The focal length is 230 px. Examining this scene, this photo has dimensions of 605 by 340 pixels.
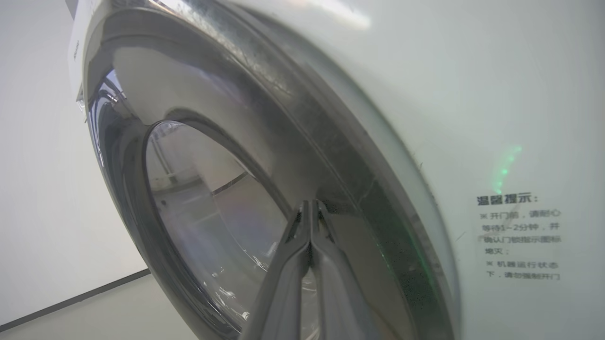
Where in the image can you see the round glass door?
(198, 203)

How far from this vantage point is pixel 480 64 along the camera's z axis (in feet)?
0.233

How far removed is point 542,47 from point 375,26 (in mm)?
51

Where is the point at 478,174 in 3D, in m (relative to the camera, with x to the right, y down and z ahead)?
(0.062, 0.001, 0.080)

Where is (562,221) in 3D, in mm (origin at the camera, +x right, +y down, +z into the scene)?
(79, 15, 67)

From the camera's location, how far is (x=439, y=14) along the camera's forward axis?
0.240 feet

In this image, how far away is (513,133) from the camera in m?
0.071

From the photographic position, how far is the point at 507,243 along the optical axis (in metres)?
0.077

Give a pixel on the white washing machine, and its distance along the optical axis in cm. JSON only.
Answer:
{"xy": [472, 118], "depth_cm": 7.7}

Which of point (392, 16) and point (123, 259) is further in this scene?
point (123, 259)

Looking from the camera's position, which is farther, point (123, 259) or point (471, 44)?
point (123, 259)

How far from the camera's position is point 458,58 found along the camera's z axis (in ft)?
0.243

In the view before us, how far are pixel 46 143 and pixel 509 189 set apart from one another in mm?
1651

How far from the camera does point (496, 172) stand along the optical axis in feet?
0.253

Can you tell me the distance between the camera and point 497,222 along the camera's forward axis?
0.077 m

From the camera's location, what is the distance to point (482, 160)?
0.079 meters

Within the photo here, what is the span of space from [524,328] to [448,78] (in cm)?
9.9
